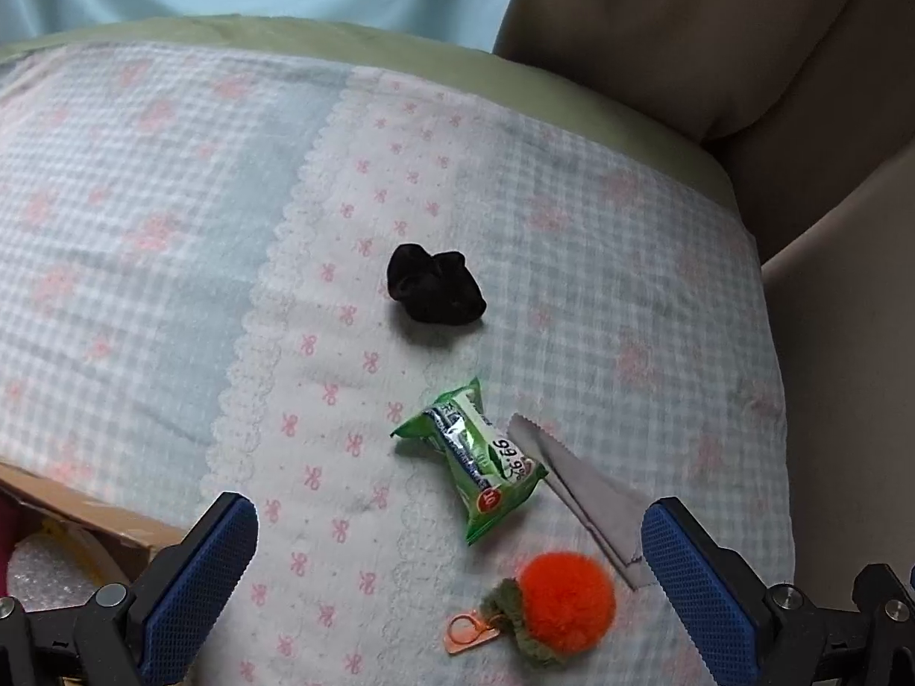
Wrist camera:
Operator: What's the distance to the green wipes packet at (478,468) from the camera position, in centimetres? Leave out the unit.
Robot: 27.3
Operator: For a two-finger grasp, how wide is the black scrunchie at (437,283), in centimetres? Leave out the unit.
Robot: 7.2
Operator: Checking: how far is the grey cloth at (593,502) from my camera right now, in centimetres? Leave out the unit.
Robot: 33.3
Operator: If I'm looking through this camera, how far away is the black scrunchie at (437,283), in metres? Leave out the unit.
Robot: 0.322
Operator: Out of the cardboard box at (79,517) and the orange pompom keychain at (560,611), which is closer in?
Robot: cardboard box
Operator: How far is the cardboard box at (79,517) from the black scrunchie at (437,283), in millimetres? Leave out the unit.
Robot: 274
